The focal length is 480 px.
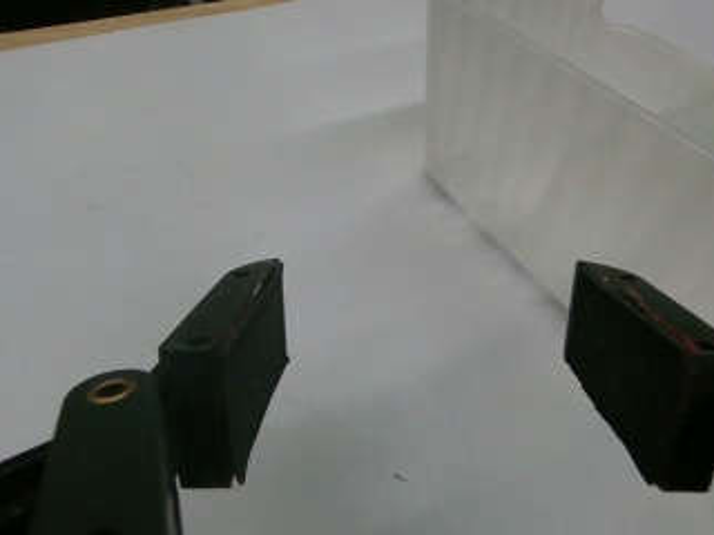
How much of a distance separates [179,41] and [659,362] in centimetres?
35.8

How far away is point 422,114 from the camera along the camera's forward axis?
0.28m

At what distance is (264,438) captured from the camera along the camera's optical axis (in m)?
0.16

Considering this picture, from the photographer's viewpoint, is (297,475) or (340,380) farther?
(340,380)

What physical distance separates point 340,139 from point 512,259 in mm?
117

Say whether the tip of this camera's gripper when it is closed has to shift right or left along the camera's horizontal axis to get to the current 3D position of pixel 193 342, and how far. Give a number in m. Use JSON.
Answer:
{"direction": "left", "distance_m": 0.040}

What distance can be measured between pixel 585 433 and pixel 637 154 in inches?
3.69

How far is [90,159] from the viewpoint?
25.1 cm

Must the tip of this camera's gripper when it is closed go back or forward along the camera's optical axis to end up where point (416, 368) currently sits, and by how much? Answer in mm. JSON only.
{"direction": "forward", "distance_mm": 65}

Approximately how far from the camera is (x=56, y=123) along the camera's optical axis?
10.62 inches

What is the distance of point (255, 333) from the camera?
83 mm

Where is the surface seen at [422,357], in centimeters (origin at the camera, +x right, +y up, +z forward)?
(2.5, -3.4, 18.0)

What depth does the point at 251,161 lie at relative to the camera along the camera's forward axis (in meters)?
0.25

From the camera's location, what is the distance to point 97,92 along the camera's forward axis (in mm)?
292

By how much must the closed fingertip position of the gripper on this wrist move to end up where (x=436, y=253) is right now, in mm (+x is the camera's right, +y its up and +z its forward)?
(19, 13, 102)

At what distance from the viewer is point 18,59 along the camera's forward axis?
0.31 m

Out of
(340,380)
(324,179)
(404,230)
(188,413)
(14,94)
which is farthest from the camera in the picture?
(14,94)

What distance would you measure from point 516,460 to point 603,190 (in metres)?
0.09

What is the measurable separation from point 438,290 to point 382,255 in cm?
3.0

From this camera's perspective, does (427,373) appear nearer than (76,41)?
Yes

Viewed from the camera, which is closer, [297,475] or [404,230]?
[297,475]

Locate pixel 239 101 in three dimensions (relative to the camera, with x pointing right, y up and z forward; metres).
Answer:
(-0.069, 0.099, 0.289)

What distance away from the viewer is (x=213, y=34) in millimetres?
345

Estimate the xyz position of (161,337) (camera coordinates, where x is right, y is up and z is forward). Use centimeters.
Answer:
(-7.3, -2.6, 18.4)

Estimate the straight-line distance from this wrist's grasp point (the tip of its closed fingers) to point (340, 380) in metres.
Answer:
0.07

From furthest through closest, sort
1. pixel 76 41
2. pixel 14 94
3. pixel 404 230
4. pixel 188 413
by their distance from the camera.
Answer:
pixel 76 41 → pixel 14 94 → pixel 404 230 → pixel 188 413

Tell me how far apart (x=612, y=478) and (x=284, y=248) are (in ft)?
0.49
